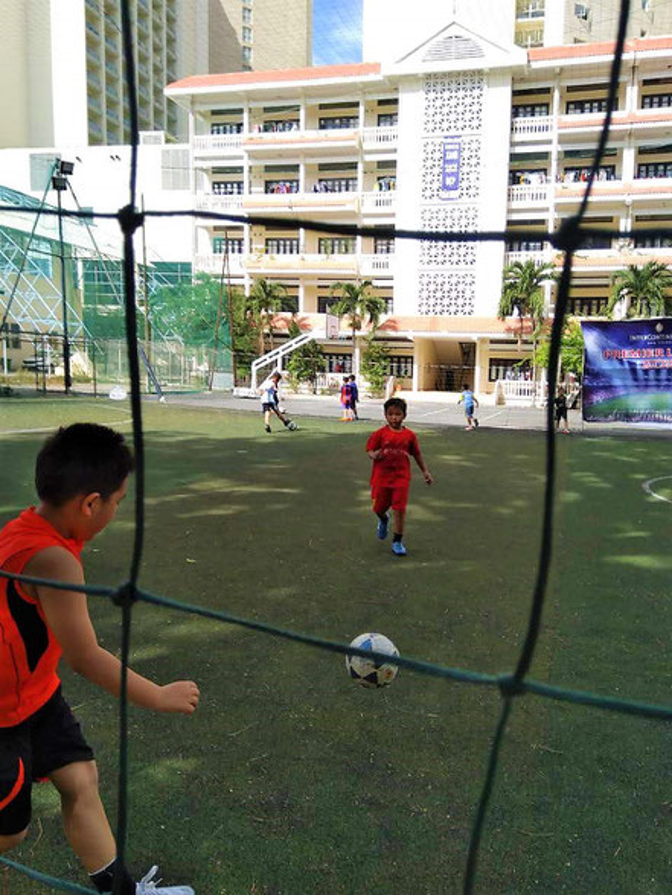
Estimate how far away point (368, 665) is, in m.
3.012
